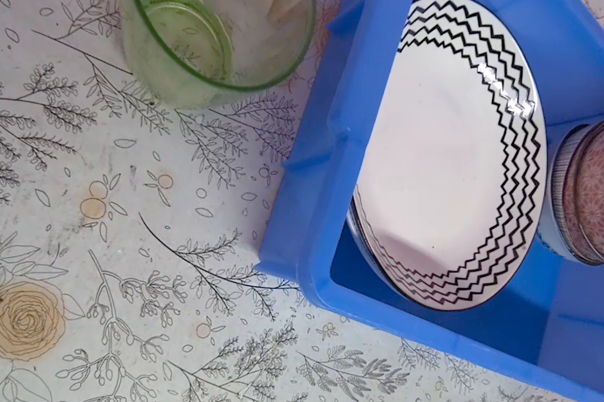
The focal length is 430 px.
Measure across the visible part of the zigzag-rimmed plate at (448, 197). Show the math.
Actual size ~ 20.7 cm
Opposite edges: (418, 303), (500, 22)
Size in pixels = sqrt((500 - 418)**2 + (303 - 22)**2) = 293 px
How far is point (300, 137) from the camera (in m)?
0.29
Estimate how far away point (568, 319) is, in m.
0.44
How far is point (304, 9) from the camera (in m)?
0.20
